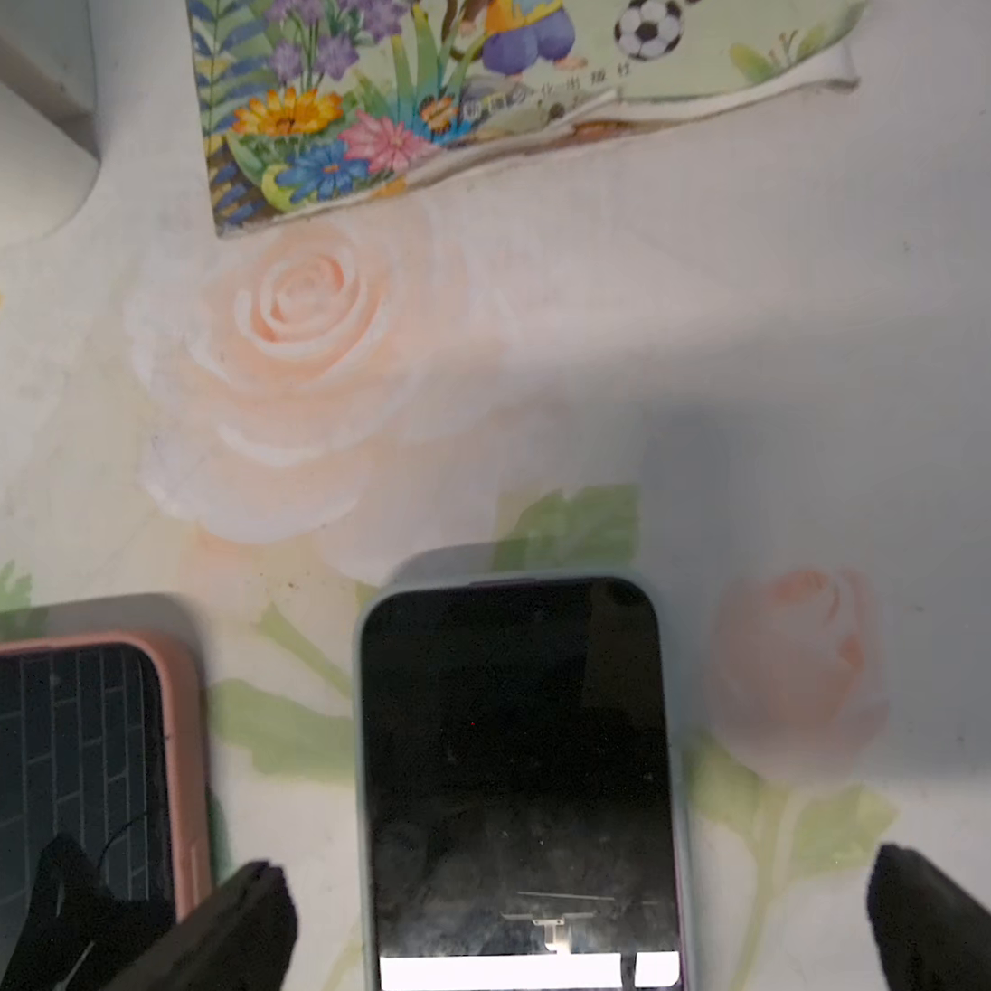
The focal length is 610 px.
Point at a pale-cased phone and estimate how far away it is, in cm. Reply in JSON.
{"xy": [519, 796], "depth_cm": 14.2}
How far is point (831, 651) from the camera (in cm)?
14.7
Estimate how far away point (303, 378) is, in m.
0.16
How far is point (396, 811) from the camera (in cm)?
14.3
